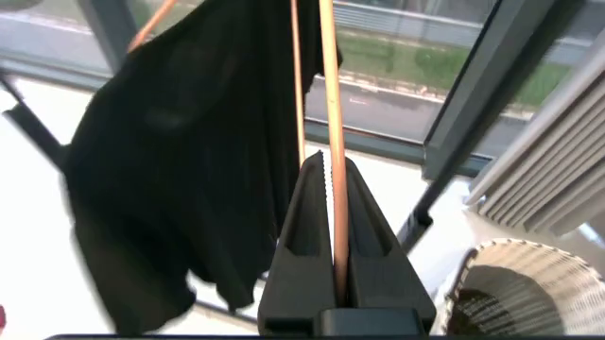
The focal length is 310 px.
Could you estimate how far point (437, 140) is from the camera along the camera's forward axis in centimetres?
146.4

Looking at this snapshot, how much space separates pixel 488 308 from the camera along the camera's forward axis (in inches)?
40.34

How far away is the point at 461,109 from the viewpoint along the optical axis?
3.952 ft

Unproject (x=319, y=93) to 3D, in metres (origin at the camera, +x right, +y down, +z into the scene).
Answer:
(0.079, -0.355, 1.386)

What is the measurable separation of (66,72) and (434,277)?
6.691ft

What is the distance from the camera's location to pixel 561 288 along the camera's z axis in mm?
824

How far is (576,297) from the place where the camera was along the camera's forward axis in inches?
31.22

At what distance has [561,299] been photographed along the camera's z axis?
2.721ft

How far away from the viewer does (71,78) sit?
1.559 m

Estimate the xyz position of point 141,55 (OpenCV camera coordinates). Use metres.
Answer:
(-0.158, -0.114, 0.296)

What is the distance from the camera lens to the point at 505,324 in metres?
0.983

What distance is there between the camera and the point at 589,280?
765mm

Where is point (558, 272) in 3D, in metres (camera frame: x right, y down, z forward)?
(0.691, 0.274, 0.818)
